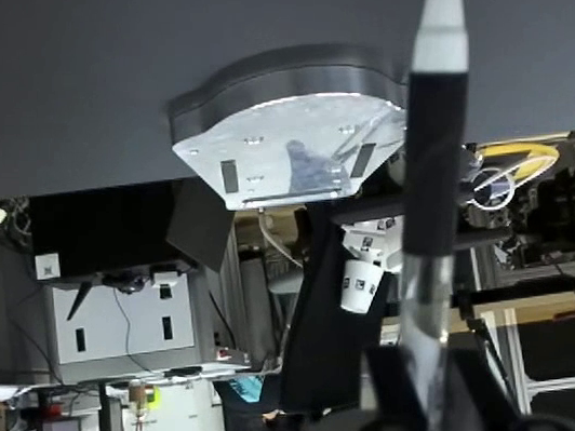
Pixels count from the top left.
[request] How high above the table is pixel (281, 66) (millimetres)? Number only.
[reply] 0
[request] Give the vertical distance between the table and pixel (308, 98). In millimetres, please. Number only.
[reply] 17
